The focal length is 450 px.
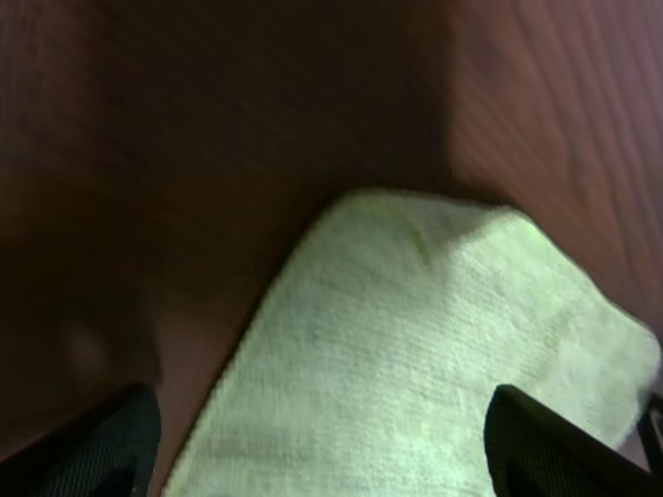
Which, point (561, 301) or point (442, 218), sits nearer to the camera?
point (442, 218)

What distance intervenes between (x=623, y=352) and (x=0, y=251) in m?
0.31

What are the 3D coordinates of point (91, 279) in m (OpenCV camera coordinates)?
(-0.048, 0.006, 0.088)

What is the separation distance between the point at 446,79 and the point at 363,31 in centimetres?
3.3

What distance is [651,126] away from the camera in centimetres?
21.9

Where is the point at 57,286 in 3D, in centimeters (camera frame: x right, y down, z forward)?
(-5.3, 0.7, 8.5)

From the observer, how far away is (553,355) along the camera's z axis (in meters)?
0.22

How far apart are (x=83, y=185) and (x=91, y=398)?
4.6cm

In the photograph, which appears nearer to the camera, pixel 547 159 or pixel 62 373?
pixel 62 373

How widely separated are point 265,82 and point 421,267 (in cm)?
7.8

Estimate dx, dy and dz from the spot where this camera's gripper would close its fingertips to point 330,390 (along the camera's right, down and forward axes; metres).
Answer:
(0.004, 0.009, 0.042)

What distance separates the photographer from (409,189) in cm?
13.4

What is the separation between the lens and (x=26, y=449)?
6.4 centimetres

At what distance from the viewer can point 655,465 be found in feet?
0.96

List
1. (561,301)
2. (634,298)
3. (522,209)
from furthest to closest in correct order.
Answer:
(634,298) > (561,301) > (522,209)

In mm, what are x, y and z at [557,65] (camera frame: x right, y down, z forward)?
(80, -65, 160)

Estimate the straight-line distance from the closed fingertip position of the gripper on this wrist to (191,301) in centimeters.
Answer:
3.7

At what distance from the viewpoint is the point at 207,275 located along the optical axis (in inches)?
4.05

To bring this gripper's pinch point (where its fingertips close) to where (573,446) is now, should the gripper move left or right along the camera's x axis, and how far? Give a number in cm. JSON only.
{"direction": "right", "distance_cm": 4.0}

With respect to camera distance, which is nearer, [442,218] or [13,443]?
[13,443]

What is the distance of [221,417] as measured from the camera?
0.382 feet

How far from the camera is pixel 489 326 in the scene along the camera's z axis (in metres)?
0.18

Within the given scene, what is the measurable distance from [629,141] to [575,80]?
0.205 ft

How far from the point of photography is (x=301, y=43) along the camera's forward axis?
3.96 inches

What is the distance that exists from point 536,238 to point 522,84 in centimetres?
6.1

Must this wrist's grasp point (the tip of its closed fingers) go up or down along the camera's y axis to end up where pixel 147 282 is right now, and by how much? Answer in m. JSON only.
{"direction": "up", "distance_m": 0.027}

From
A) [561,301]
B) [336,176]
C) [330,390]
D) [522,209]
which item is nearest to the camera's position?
[336,176]
